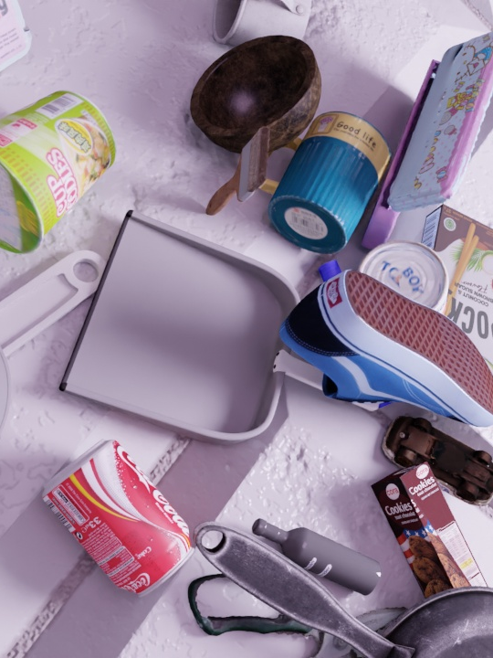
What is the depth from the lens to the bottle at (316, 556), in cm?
68.5
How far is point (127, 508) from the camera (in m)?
0.572
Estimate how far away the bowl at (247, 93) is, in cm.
75.8
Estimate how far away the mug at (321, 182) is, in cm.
77.4
